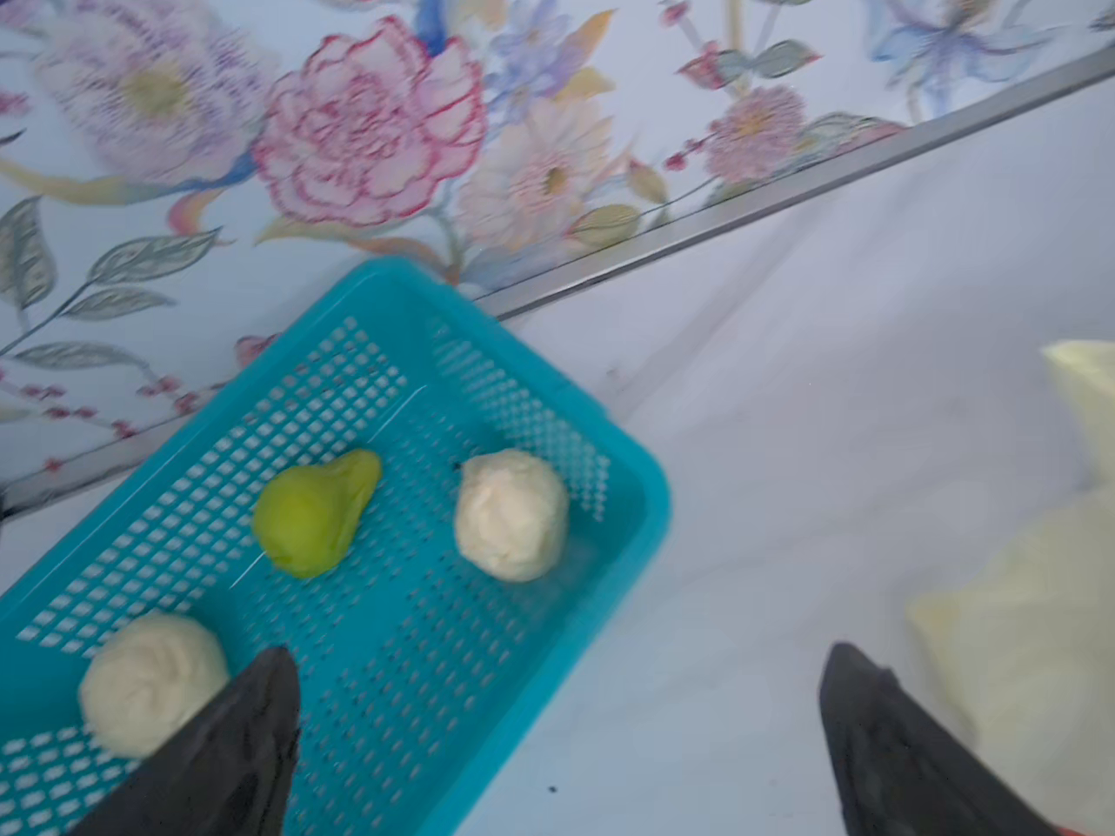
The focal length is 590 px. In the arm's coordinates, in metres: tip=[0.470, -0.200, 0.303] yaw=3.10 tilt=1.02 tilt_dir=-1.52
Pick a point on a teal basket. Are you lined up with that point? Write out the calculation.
Teal basket: at (532, 391)
Spot straight below the gripper: (638, 714)
Offset right in the picture ≈ -0.045 m
Offset up in the picture ≈ 0.149 m
Picture right, in the arm's axes = (cos(yaw), sin(yaw)) = (cos(3.10), sin(3.10)) = (-0.999, 0.042)
Picture up, in the arm's axes = (-sin(yaw), cos(yaw)) = (-0.042, -0.999)
Move = offset right · picture right + offset up · picture up = -0.045 · (-0.999, 0.042) + 0.149 · (-0.042, -0.999) = (0.039, -0.151) m
Goal = tip + move = (0.470, -0.200) + (0.039, -0.151) = (0.509, -0.351) m
Distance to move = √(0.039² + (-0.151)²) = 0.156 m
Lined up (within 0.02 m)? 0.156 ≥ 0.02, so no
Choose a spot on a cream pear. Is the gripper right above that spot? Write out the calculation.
Cream pear: at (510, 514)
Spot straight below the gripper: (638, 714)
Offset right in the picture ≈ -0.062 m
Offset up in the picture ≈ 0.092 m
Picture right, in the arm's axes = (cos(yaw), sin(yaw)) = (cos(3.10), sin(3.10)) = (-0.999, 0.042)
Picture up, in the arm's axes = (-sin(yaw), cos(yaw)) = (-0.042, -0.999)
Move = offset right · picture right + offset up · picture up = -0.062 · (-0.999, 0.042) + 0.092 · (-0.042, -0.999) = (0.058, -0.095) m
Goal = tip + move = (0.470, -0.200) + (0.058, -0.095) = (0.528, -0.295) m
Distance to move = √(0.058² + (-0.095)²) = 0.111 m
Lined up (within 0.02 m)? 0.111 ≥ 0.02, so no
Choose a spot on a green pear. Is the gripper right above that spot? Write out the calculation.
Green pear: at (316, 514)
Spot straight below the gripper: (638, 714)
Offset right in the picture ≈ -0.191 m
Offset up in the picture ≈ 0.102 m
Picture right, in the arm's axes = (cos(yaw), sin(yaw)) = (cos(3.10), sin(3.10)) = (-0.999, 0.042)
Picture up, in the arm's axes = (-sin(yaw), cos(yaw)) = (-0.042, -0.999)
Move = offset right · picture right + offset up · picture up = -0.191 · (-0.999, 0.042) + 0.102 · (-0.042, -0.999) = (0.187, -0.110) m
Goal = tip + move = (0.470, -0.200) + (0.187, -0.110) = (0.657, -0.310) m
Distance to move = √(0.187² + (-0.110)²) = 0.217 m
Lined up (within 0.02 m)? 0.217 ≥ 0.02, so no
